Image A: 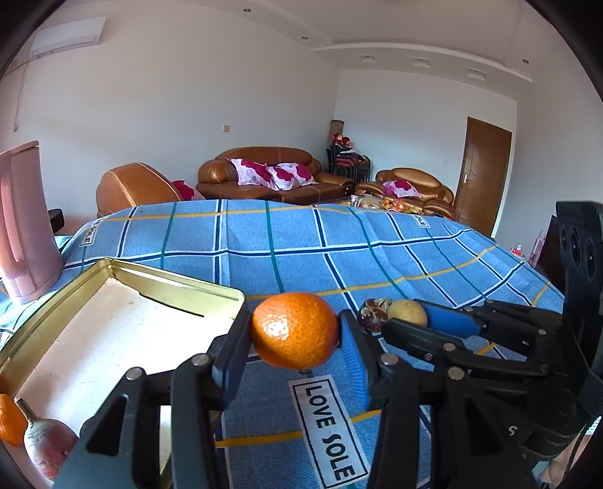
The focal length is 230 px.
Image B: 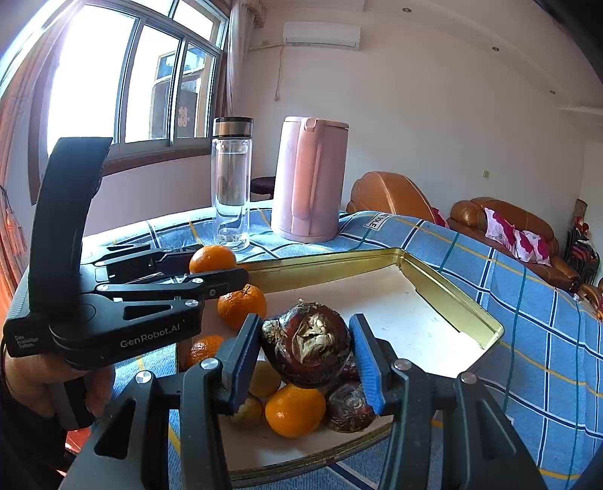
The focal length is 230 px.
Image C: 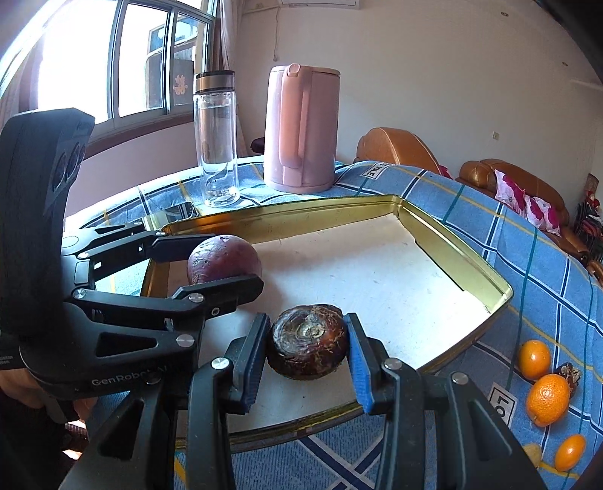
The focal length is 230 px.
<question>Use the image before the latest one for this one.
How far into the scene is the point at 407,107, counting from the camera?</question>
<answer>185.7 centimeters</answer>
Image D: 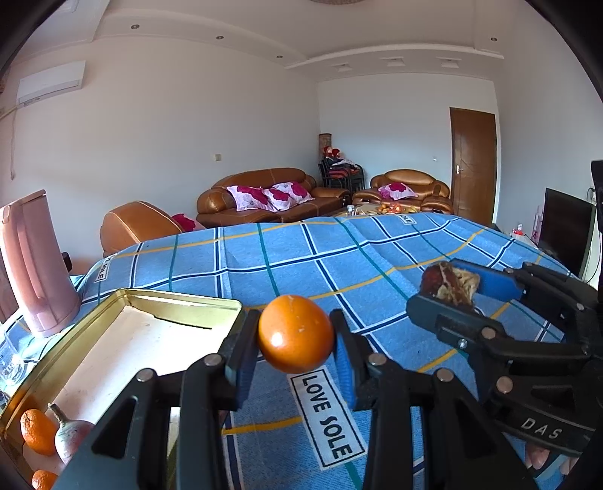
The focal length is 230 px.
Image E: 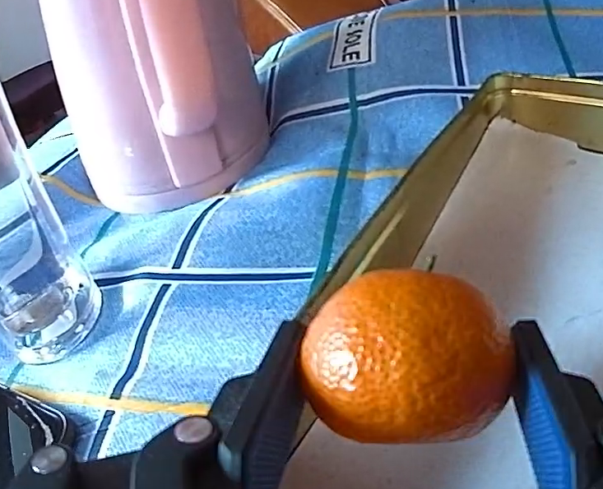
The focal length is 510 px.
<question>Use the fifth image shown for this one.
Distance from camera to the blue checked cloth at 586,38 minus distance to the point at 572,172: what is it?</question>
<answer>7.0 centimeters</answer>
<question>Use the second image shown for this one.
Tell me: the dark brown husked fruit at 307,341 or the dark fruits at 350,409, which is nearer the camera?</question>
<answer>The dark brown husked fruit</answer>
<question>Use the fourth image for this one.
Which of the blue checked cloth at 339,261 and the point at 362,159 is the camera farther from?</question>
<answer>The point at 362,159</answer>
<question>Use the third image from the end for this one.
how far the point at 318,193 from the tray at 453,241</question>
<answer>25.4 centimeters</answer>
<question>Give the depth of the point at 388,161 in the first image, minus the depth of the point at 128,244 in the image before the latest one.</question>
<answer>264.9 centimeters</answer>
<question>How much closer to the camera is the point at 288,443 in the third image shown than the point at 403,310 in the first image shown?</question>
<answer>2.8 centimeters</answer>
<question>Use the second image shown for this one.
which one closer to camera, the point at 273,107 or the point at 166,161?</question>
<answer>The point at 166,161</answer>
